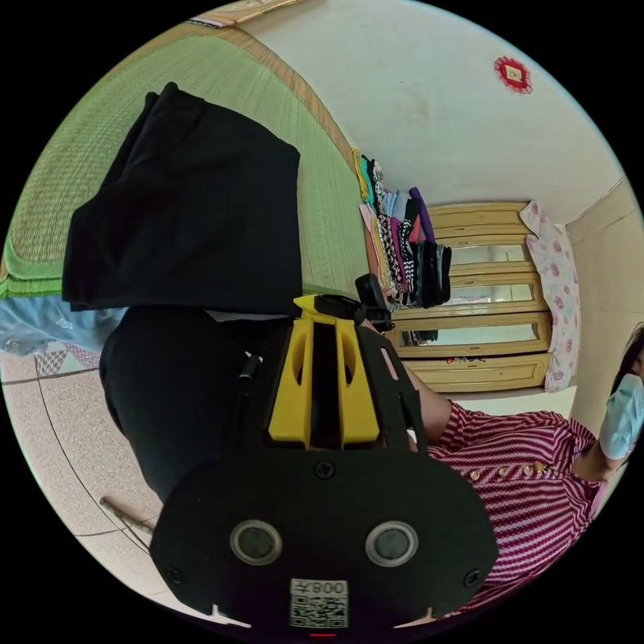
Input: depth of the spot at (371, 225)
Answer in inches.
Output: 33.5 inches
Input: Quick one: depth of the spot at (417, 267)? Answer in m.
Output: 1.177 metres
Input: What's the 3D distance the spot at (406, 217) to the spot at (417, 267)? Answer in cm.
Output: 42.6 centimetres
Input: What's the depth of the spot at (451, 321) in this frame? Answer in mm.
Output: 1581 millimetres
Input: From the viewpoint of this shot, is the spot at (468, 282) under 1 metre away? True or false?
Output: false
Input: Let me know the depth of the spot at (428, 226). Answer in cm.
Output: 127.7 centimetres
